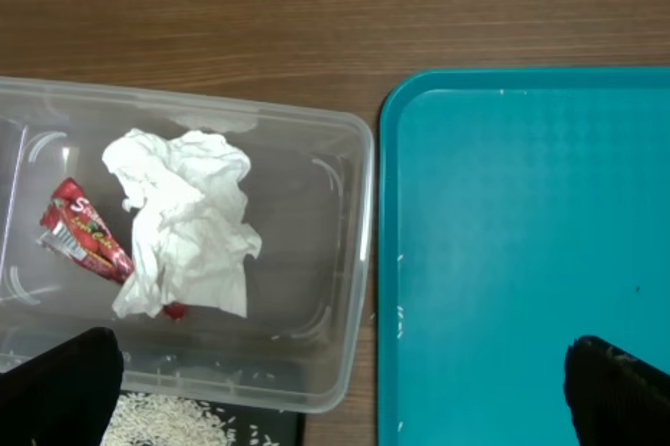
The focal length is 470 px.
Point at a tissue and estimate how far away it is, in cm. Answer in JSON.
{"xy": [180, 174], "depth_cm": 35.0}
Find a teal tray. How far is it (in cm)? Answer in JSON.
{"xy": [550, 165], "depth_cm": 38.5}
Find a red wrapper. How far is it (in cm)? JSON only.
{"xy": [78, 238], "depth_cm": 35.3}
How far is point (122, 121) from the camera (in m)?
0.364
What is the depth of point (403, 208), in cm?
38.7
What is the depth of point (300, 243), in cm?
38.6
